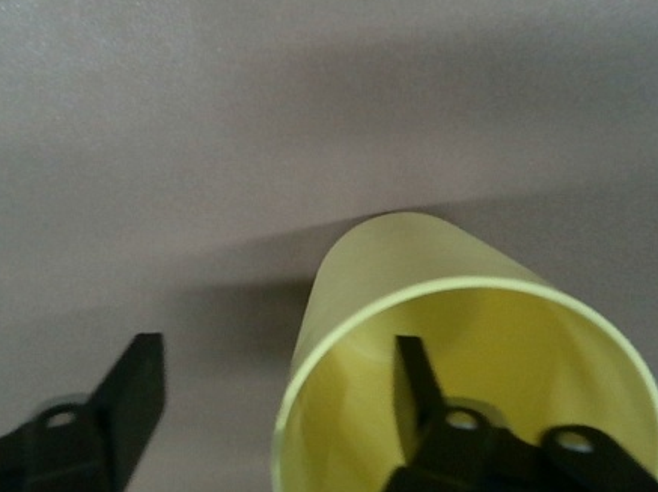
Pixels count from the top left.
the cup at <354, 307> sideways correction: 1.8 cm to the right
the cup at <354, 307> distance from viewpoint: 10.8 cm
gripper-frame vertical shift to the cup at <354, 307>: 4.1 cm up
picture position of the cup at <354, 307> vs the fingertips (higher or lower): higher
